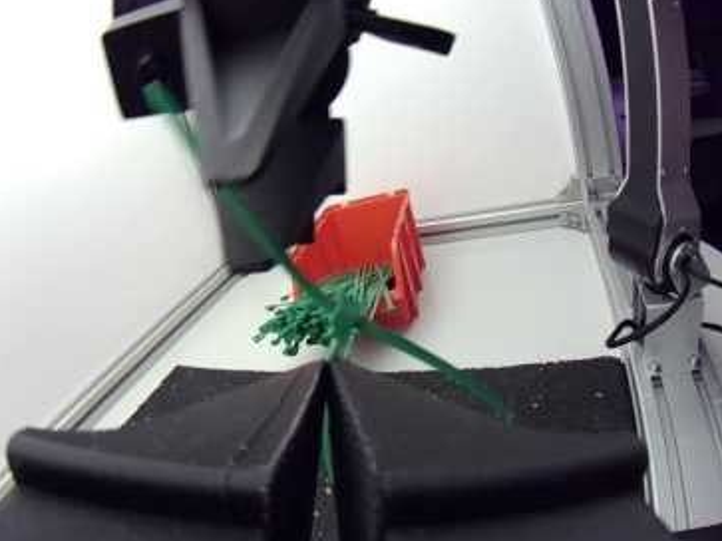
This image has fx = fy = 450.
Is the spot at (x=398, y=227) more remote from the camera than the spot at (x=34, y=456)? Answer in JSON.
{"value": true}
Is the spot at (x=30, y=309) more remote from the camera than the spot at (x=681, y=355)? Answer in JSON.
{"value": true}
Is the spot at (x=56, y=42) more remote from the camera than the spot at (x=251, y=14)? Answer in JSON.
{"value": true}
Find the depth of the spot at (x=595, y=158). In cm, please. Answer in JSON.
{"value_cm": 63.4}
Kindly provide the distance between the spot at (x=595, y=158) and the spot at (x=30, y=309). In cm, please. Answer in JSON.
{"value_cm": 89.0}
